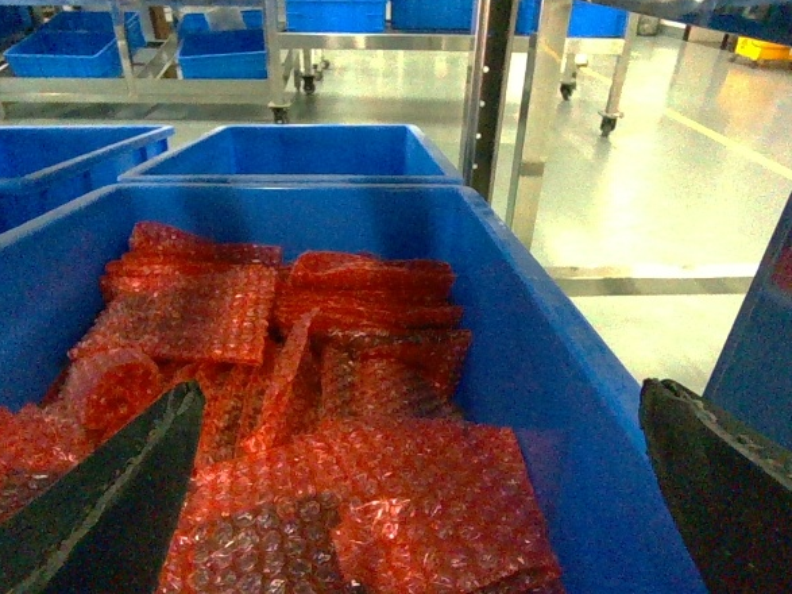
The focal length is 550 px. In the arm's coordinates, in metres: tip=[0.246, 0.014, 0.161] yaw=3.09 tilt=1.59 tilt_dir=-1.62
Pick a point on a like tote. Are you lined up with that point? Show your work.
Like tote: pixel (563, 365)
Where the gripper would land if it went straight down: below the picture
Error right in the picture ≈ 0.073 m
Error up in the picture ≈ 0.110 m
Picture right, in the arm's axes = (cos(yaw), sin(yaw)) = (cos(3.09), sin(3.09)) = (-0.999, 0.052)
Picture up, in the arm's axes = (-sin(yaw), cos(yaw)) = (-0.052, -0.999)
Move = error right × picture right + error up × picture up = 0.073 × (-0.999, 0.052) + 0.110 × (-0.052, -0.999) = (-0.079, -0.106) m
New position = tip + move = (0.246, 0.014) + (-0.079, -0.106) = (0.167, -0.092) m
Distance to move = √((-0.079)² + (-0.106)²) = 0.132 m
Lined up (within 0.02 m)? 0.132 ≥ 0.02, so no
